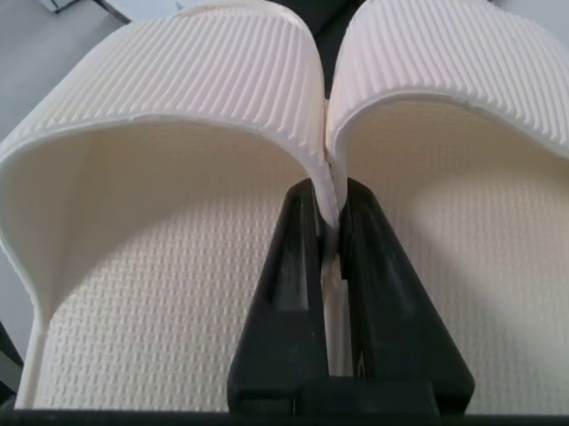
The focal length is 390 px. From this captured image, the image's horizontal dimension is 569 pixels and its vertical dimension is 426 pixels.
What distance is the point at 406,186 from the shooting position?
138 millimetres

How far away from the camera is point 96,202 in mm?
141

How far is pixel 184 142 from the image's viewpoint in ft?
0.476

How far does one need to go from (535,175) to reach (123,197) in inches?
5.68

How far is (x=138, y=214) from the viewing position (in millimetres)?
142

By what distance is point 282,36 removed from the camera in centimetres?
13.5

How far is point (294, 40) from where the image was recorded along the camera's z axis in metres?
0.137

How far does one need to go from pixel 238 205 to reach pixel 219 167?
0.64 inches

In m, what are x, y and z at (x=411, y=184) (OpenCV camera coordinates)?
(0.046, -0.011, 0.138)

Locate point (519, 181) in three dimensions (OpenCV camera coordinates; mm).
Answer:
(80, -11, 128)

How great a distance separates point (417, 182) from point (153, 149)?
98 mm

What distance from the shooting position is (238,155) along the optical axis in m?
0.144

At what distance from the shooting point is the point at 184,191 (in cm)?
14.6

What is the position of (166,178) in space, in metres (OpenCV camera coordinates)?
(-0.044, -0.013, 0.146)

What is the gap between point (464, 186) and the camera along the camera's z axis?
137 mm
